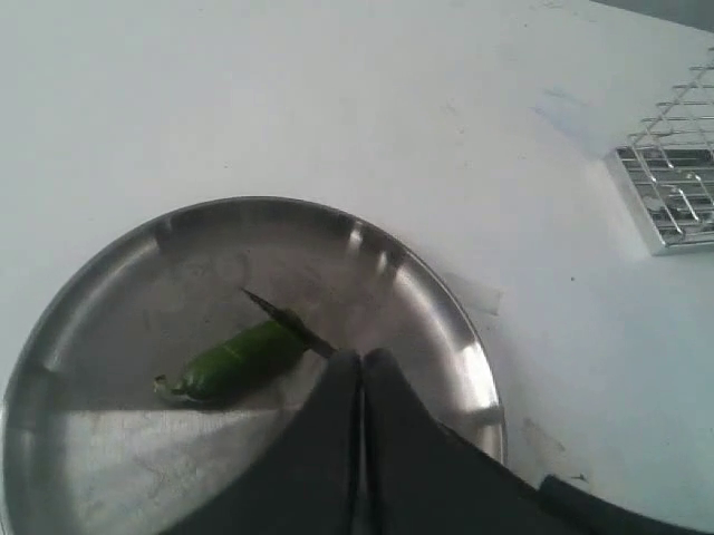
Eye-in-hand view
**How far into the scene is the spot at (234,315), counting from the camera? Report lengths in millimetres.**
Around 324 millimetres.

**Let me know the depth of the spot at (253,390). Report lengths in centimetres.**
It's roughly 30 centimetres from the lens.

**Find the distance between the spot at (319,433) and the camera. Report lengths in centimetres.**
Somewhere near 8 centimetres.

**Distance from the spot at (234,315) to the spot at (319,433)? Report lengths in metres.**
Around 0.25 metres.

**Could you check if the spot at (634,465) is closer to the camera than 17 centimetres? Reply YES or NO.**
NO

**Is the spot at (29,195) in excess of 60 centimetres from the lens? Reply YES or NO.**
NO

